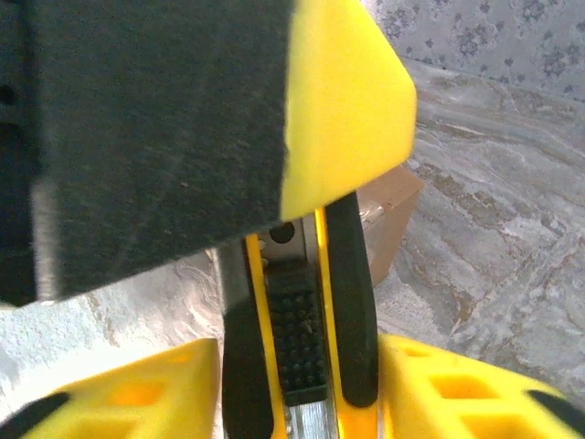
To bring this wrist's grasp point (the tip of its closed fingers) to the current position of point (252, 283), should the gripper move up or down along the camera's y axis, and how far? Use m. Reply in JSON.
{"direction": "up", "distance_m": 0.021}

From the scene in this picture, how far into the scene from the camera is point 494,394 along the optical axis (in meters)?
0.065

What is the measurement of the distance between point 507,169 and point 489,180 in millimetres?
30

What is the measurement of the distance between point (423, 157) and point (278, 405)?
42.4cm

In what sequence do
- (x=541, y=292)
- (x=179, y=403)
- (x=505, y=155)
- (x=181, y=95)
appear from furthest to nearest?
(x=505, y=155)
(x=541, y=292)
(x=179, y=403)
(x=181, y=95)

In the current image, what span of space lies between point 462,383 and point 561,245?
0.399m

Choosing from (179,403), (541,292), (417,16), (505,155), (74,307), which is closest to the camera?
(179,403)

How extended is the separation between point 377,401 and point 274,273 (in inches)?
1.60

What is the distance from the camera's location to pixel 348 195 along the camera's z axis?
0.254 ft

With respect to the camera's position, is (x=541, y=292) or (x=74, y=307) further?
(x=74, y=307)

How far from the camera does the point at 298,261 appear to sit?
0.271 ft

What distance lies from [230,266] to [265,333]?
0.018 m

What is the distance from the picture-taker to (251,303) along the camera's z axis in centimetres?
7.8

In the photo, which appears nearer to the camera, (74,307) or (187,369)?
(187,369)

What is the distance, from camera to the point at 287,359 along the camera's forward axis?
0.082 metres

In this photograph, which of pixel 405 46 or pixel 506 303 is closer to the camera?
pixel 506 303

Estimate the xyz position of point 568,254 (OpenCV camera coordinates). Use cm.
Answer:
(29.0, 3.7, 37.4)

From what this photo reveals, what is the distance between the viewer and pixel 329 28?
0.159 ft

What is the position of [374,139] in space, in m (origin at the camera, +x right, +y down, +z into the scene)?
(0.014, -0.014, 0.062)

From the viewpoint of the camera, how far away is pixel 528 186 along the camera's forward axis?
16.55 inches

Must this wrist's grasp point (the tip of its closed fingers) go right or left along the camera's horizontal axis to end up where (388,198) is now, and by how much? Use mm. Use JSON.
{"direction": "right", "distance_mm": 59}

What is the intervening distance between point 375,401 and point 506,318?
327mm

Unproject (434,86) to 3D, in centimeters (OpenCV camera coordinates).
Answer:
(20.5, -19.5, 51.7)

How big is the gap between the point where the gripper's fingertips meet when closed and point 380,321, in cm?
28.1

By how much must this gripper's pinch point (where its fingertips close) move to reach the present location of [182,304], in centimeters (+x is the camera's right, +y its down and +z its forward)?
(-11.9, 5.4, 28.3)

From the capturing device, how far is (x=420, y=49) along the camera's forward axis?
55.8 centimetres

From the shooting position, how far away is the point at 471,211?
0.408 metres
